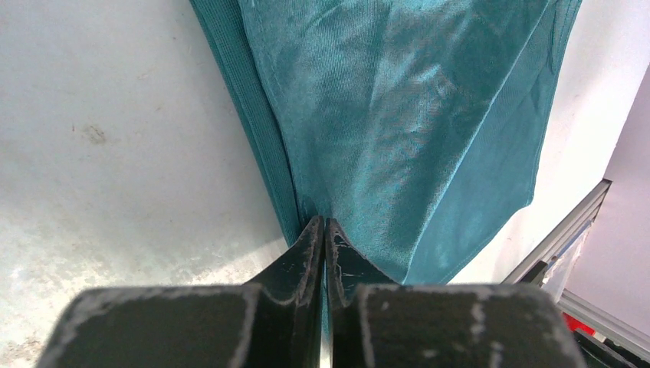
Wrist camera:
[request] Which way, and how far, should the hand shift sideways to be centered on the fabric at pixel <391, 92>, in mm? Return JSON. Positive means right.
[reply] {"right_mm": 31}
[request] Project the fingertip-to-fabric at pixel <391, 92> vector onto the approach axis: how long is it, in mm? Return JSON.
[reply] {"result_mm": 47}
